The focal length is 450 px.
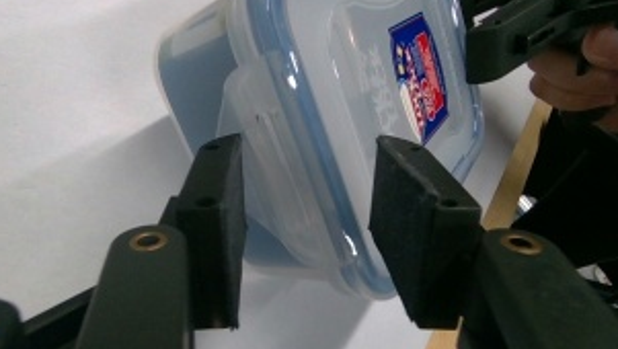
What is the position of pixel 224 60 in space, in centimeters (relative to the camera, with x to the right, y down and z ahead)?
(-2.0, -2.7, 10.5)

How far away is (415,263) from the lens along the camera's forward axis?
8.2cm

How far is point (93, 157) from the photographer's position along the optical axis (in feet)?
0.429

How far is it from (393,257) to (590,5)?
14.9 centimetres

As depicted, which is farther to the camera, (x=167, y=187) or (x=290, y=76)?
(x=167, y=187)

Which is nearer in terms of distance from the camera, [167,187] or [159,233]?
[159,233]

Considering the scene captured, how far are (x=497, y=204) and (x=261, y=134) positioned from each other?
8.33 inches

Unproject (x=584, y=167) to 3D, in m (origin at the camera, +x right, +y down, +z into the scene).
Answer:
(0.239, -0.006, 0.403)

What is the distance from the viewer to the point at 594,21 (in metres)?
0.181

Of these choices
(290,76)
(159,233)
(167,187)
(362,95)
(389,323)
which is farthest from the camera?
(389,323)

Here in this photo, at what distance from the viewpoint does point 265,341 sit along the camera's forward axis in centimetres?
13.6

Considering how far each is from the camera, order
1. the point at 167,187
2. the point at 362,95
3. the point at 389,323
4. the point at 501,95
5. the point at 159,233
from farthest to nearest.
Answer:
the point at 501,95 > the point at 389,323 > the point at 167,187 > the point at 362,95 > the point at 159,233

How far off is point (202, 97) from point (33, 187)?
0.053m

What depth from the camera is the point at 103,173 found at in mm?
130

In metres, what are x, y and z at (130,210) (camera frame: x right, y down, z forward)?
(-0.053, 0.011, 0.130)

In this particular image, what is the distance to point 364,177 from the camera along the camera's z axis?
11.2 centimetres

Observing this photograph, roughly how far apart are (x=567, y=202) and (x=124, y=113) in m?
0.413

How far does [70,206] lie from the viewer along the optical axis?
4.71 inches

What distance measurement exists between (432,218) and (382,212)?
2.3 centimetres

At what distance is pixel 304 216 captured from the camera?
10.7cm

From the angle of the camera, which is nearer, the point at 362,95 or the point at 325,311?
the point at 362,95

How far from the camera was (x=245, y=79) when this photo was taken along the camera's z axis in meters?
0.098

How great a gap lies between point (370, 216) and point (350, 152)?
0.016 metres
